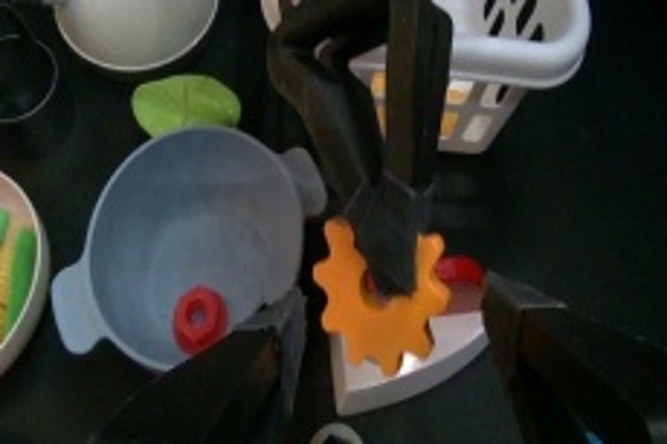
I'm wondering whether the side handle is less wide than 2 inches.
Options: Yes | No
Yes

